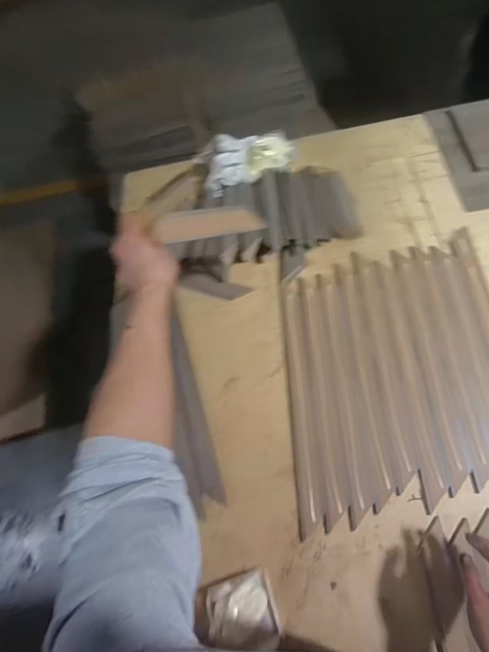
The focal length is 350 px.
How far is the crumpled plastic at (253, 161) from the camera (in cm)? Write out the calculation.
Edge pixels: (205, 181), (293, 146)
Actual size: about 23.6 cm
Size in pixels = sqrt((293 - 205)^2 + (181 - 146)^2) = 95 px
Distance from the camera = focal length * actual size / size in pixels = 350 * 23.6 / 95 = 86.9 cm
